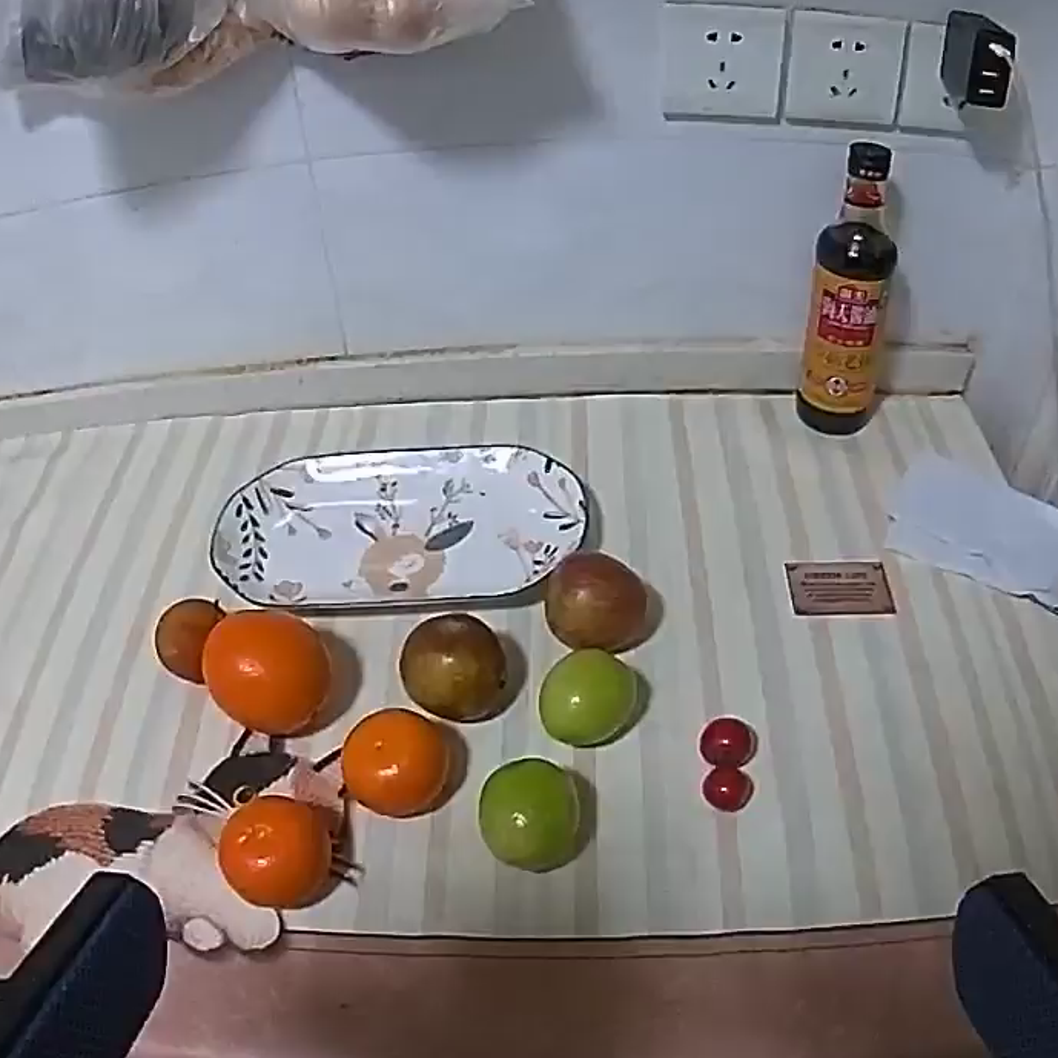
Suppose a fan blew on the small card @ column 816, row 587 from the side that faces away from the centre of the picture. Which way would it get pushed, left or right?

Left

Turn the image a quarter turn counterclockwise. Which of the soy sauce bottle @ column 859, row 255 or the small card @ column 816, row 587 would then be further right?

The small card

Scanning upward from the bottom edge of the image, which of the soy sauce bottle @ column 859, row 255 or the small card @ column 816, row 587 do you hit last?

The soy sauce bottle

